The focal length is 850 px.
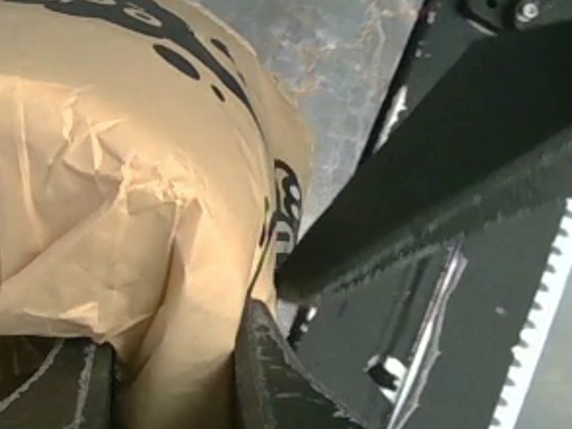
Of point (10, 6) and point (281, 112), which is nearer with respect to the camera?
point (10, 6)

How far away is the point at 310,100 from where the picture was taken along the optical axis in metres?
0.438

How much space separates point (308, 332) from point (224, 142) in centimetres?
30.8

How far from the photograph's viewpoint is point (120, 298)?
0.362 feet

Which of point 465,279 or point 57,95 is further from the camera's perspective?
point 465,279

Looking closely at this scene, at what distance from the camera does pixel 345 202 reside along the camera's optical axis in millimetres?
169

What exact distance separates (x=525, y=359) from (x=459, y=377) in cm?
4.0

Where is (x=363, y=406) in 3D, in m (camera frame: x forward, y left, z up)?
(0.431, -0.037, -0.096)

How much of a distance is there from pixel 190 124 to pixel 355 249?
0.047m

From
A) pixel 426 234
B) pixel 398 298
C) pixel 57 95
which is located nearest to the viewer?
pixel 57 95

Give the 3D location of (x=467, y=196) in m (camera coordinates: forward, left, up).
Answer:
(0.148, -0.030, 0.003)

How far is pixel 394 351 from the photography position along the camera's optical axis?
1.441 feet

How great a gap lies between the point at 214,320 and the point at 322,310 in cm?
31.8

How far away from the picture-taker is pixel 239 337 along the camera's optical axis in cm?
11.8

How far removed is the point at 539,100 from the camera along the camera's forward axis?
0.154m

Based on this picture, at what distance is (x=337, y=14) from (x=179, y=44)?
31.9 cm

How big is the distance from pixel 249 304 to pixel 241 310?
0.038 ft

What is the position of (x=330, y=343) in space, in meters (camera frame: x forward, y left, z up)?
(0.428, -0.021, -0.064)

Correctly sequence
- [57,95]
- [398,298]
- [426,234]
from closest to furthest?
1. [57,95]
2. [426,234]
3. [398,298]

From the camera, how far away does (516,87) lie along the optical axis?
0.535 ft

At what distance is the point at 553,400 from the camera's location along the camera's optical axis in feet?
1.535

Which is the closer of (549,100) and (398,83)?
(549,100)

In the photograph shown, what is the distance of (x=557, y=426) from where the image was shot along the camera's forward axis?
46.8 cm
